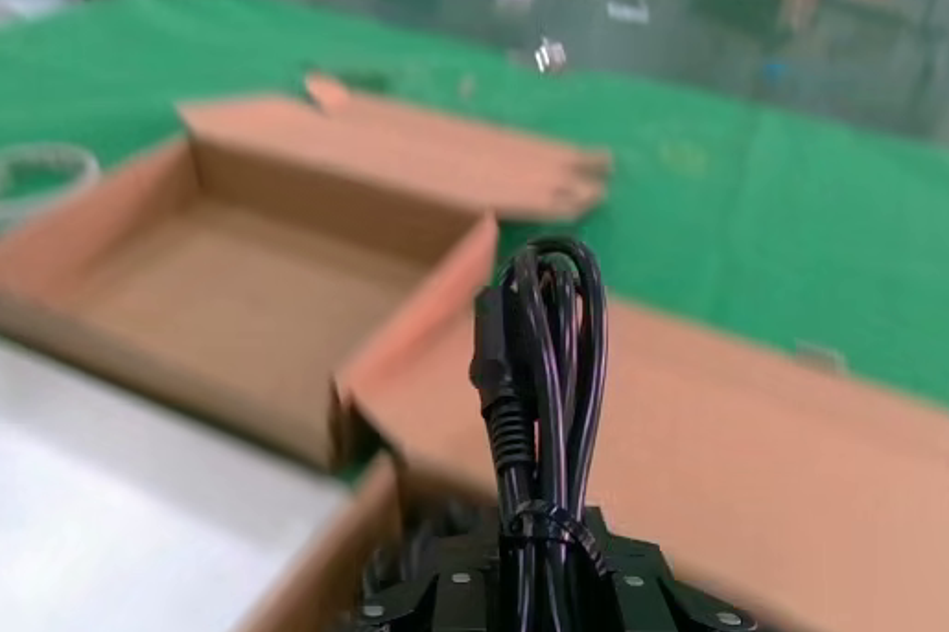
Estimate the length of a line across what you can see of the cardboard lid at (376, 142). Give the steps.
Real size: about 32.5 cm
Edge pixels: (211, 102), (601, 198)
Apparent size = sqrt((601 - 211)^2 + (198 - 102)^2) = 402 px
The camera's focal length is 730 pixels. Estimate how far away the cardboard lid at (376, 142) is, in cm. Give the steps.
Distance = focal length * real size / apparent size = 730 * 32.5 / 402 = 59.0 cm
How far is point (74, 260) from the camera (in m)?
0.447
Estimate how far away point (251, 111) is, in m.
0.593
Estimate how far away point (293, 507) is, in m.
0.333
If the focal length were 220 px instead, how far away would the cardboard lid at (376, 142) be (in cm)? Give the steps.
Distance = focal length * real size / apparent size = 220 * 32.5 / 402 = 17.8 cm
